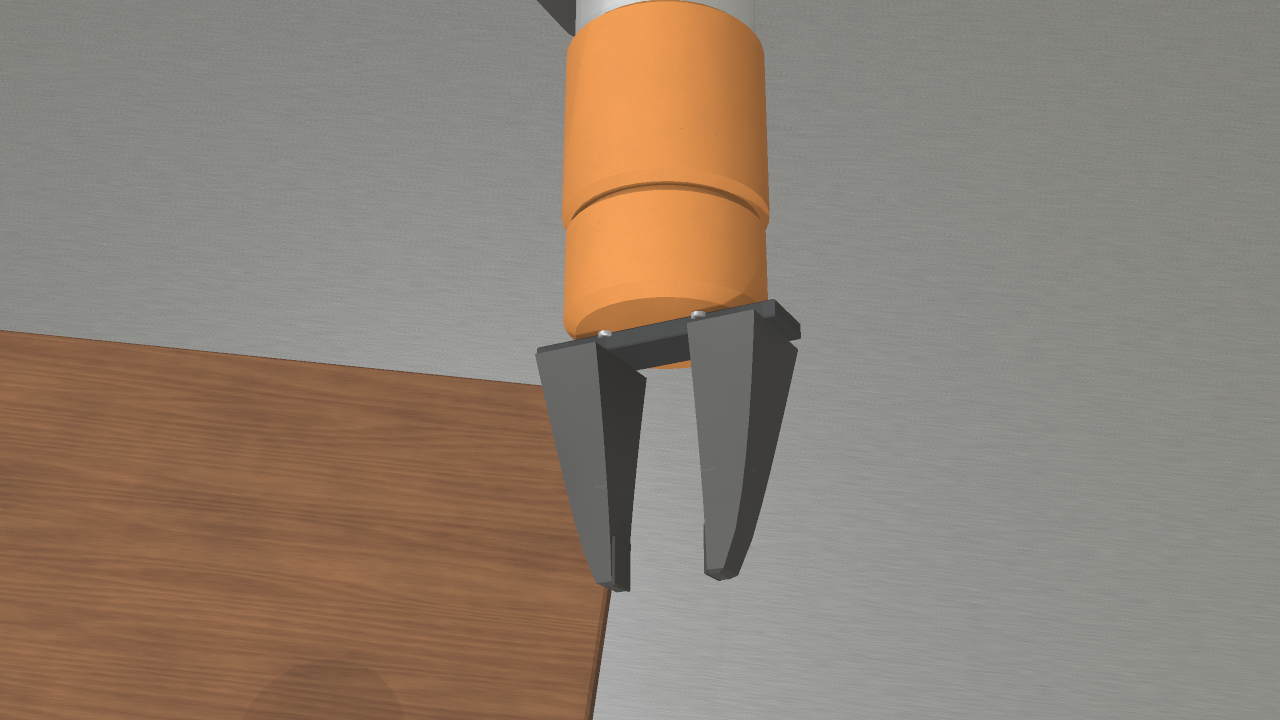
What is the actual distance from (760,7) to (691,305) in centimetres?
151.3

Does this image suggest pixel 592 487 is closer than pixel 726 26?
Yes

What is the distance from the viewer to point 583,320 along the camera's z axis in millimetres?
463

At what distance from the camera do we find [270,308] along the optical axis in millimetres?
1641

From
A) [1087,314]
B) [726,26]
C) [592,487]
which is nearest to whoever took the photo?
[592,487]

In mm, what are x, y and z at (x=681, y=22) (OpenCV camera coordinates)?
(14, -113, 478)

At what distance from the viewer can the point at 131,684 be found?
0.754 metres

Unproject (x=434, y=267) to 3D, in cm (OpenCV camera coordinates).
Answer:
(-23.9, -10.8, 166.9)

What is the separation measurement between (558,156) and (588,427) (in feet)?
4.355

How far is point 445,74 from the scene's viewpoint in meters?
1.832

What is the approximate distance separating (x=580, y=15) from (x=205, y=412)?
1.429 feet

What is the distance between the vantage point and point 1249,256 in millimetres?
1663

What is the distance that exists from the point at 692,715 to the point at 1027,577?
37.0 cm

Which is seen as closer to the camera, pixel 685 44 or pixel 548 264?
pixel 685 44

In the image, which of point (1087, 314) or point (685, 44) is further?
point (1087, 314)

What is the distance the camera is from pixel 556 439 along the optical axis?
0.465m

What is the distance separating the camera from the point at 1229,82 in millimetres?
1809

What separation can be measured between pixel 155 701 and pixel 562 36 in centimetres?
127.6

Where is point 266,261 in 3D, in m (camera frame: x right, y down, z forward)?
(-0.436, -0.115, 1.676)

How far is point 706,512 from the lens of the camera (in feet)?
1.429

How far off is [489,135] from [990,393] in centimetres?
68.3

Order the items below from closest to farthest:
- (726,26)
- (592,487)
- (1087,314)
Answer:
(592,487) → (726,26) → (1087,314)

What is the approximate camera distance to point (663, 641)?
1420 millimetres
